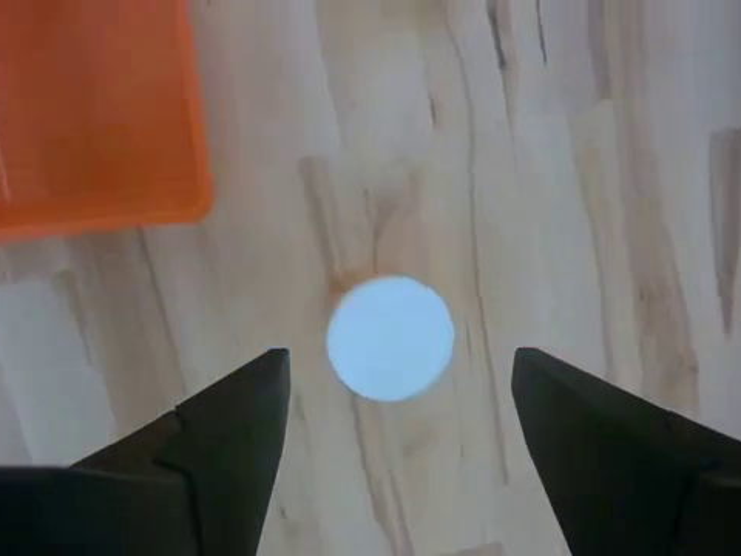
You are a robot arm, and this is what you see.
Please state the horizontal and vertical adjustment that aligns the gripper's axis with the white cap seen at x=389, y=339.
Aligning the claw with the white cap seen at x=389, y=339 in the gripper's frame takes 0.1 centimetres right and 2.5 centimetres down.

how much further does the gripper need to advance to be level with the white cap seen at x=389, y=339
The axial distance from the jaws to the white cap seen at x=389, y=339 is 6.2 centimetres.

